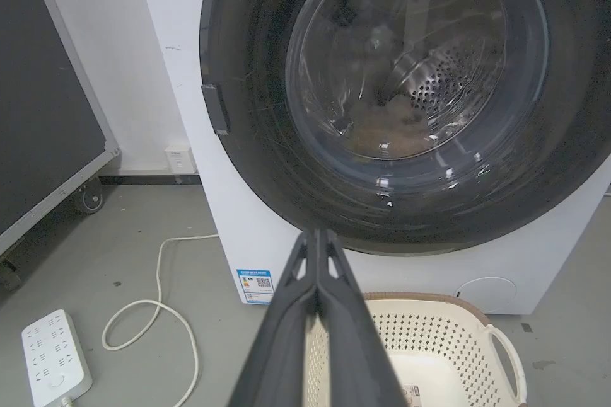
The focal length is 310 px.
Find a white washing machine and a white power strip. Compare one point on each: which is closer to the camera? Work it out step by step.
White washing machine: at (412, 123), depth ≈ 43.2 cm
White power strip: at (61, 380), depth ≈ 57.2 cm
Compare the depths: 43.2 < 57.2
Answer: white washing machine
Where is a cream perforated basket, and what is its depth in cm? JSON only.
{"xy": [437, 331], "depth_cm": 56.3}
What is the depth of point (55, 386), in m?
0.562
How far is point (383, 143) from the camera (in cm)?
45.5
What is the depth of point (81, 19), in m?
0.857
